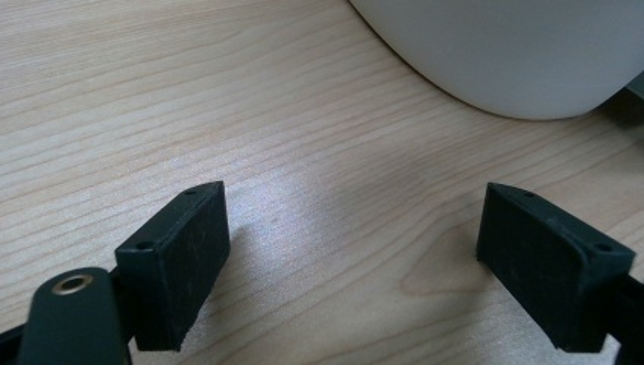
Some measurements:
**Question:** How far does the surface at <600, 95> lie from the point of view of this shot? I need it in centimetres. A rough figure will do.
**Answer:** 12 centimetres

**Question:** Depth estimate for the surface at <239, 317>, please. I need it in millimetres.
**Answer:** 94 millimetres

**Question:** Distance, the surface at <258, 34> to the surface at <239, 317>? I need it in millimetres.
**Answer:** 122 millimetres

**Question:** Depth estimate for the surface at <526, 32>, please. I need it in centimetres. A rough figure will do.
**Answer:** 10 centimetres

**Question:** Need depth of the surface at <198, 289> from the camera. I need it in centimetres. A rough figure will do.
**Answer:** 7 centimetres

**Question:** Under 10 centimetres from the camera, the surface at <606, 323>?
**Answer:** Yes

